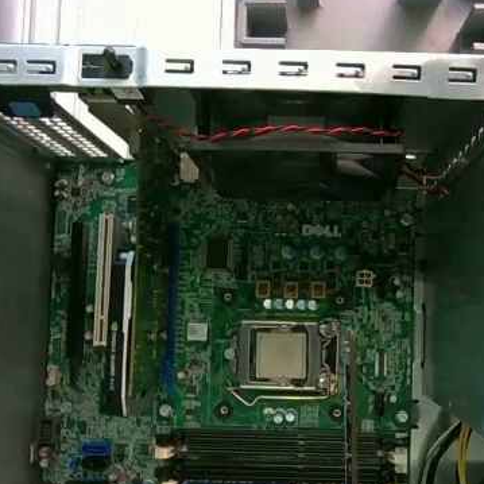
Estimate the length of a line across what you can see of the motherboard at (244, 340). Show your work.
Physical span ~ 24.3 cm
Endpoints: (50, 327), (414, 353)
Apparent span = sqrt((414 - 50)**2 + (353 - 327)**2) = 365 px
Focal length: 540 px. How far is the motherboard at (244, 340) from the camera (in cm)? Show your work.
Depth = focal length * physical span / apparent span = 540 * 24.3 / 365 = 36.0 cm
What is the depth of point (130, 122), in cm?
27.9
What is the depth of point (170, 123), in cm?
23.4
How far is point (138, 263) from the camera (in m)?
0.289
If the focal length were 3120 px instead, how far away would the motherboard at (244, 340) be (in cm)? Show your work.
Depth = focal length * physical span / apparent span = 3120 * 24.3 / 365 = 207.7 cm
